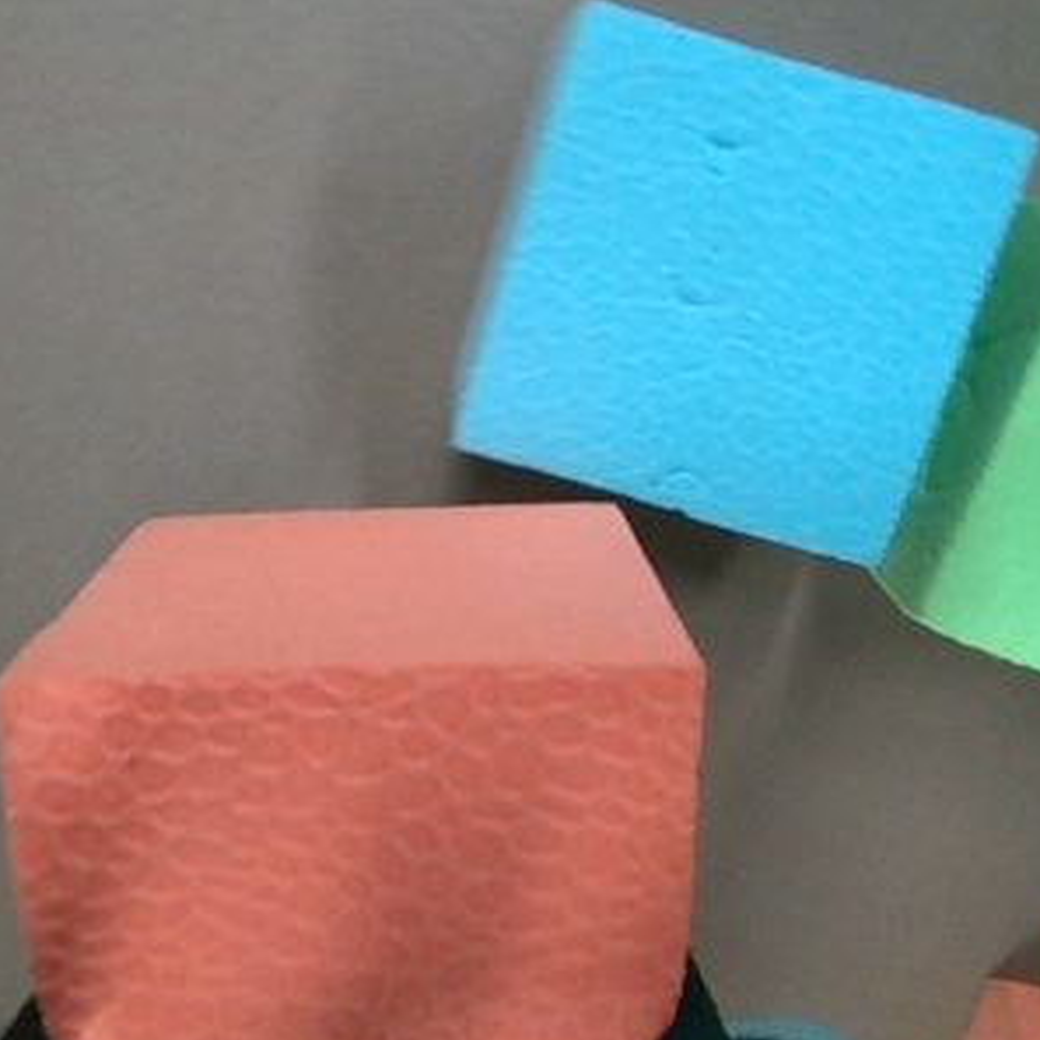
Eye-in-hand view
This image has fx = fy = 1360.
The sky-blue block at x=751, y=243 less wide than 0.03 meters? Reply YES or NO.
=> NO
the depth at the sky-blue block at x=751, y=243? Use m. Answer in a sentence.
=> The z-distance from the camera to the sky-blue block at x=751, y=243 is 0.170 meters.
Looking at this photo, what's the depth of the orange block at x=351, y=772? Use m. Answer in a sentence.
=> As far as I can tell, the orange block at x=351, y=772 is 0.117 meters from the camera.
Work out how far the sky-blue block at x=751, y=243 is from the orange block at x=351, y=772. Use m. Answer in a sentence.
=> The distance from the sky-blue block at x=751, y=243 to the orange block at x=351, y=772 is 0.088 meters.
